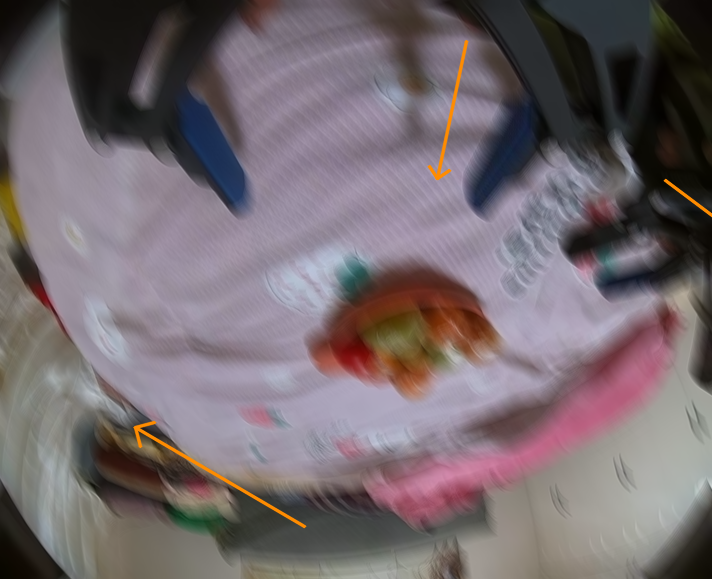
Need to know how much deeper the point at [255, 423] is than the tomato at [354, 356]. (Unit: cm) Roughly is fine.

roughly 18 centimeters

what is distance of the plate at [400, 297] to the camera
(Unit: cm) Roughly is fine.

roughly 20 centimeters

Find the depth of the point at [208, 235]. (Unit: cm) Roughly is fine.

roughly 16 centimeters

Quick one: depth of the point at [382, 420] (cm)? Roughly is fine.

roughly 40 centimeters

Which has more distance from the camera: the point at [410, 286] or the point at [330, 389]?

the point at [330, 389]

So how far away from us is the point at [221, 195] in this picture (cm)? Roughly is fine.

roughly 9 centimeters

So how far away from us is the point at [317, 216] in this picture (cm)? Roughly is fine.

roughly 16 centimeters

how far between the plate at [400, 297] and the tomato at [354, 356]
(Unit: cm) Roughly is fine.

roughly 6 centimeters

